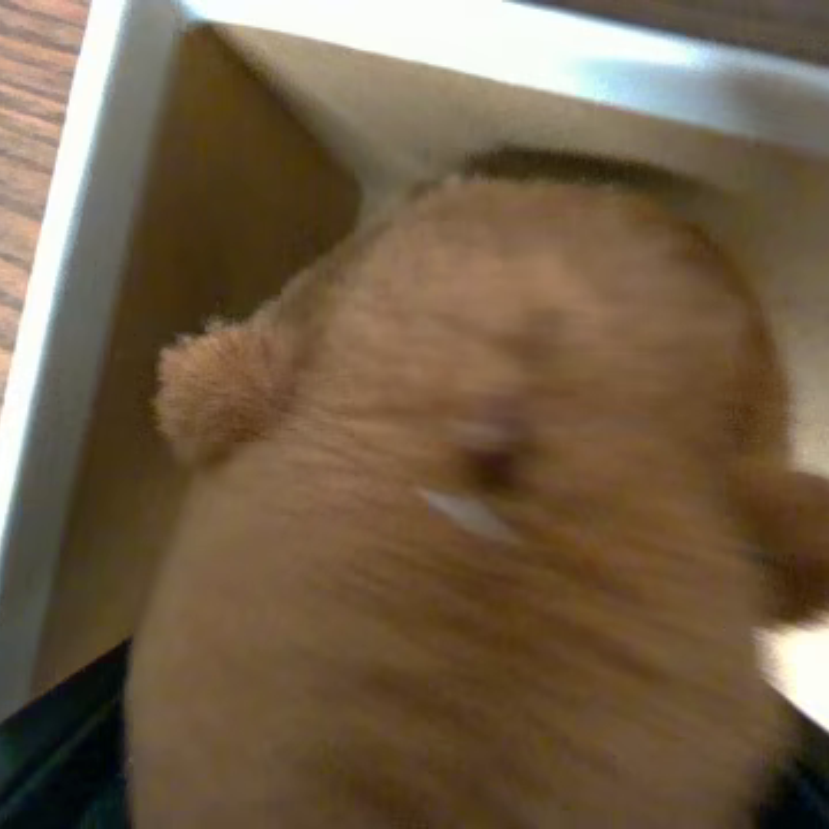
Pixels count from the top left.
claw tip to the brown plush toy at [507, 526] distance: 4.1 cm
